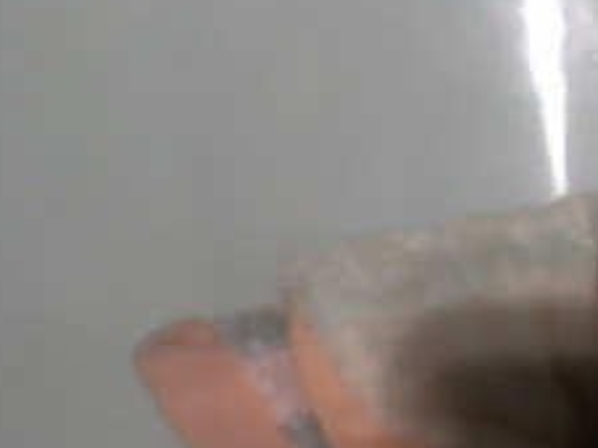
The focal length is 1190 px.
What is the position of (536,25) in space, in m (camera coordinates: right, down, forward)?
(0.046, -0.039, 0.229)

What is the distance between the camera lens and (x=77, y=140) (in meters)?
0.247

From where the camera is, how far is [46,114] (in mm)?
248

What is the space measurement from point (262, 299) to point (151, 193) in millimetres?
30

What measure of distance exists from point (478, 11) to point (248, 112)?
5.0 cm

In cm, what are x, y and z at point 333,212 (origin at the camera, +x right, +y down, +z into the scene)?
(0.7, -0.2, 23.8)

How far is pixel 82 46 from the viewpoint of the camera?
24.6 centimetres

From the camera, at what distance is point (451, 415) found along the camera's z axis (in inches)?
6.22

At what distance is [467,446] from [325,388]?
2.1cm

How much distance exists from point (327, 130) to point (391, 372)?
0.287 feet

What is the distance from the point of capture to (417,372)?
159 millimetres

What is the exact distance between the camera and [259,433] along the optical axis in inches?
6.56

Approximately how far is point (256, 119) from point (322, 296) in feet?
0.271

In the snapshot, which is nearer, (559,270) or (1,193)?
(559,270)

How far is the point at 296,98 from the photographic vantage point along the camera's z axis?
0.239m

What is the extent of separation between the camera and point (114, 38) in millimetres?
245

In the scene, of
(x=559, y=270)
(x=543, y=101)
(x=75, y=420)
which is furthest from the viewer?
(x=75, y=420)

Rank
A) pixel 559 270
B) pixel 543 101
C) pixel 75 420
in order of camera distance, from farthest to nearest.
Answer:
pixel 75 420 → pixel 543 101 → pixel 559 270

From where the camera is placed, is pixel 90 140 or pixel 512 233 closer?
pixel 512 233

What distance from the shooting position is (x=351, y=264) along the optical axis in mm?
167

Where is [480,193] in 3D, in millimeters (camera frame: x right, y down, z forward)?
(35, -6, 232)

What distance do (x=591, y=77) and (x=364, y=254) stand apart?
83 millimetres

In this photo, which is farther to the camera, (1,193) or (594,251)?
(1,193)
